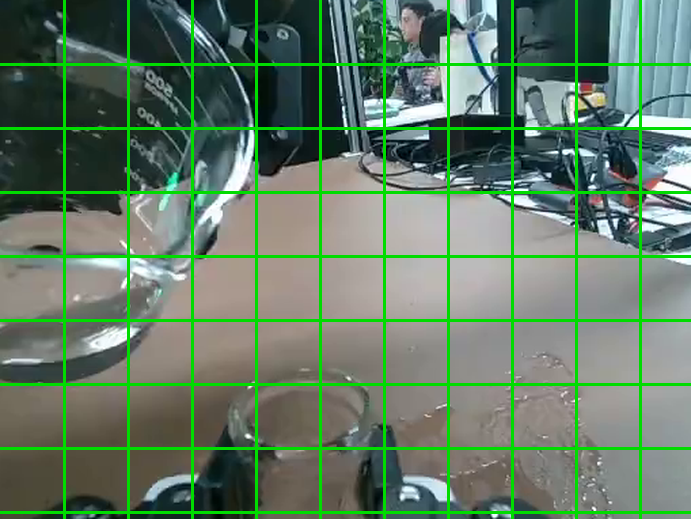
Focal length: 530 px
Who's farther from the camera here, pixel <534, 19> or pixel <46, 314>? pixel <534, 19>
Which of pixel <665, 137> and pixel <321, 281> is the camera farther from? pixel <665, 137>
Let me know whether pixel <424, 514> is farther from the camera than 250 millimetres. no
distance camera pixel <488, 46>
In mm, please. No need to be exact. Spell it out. one thousand four hundred sixty-six millimetres
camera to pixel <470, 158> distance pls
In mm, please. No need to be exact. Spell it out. one thousand eleven millimetres
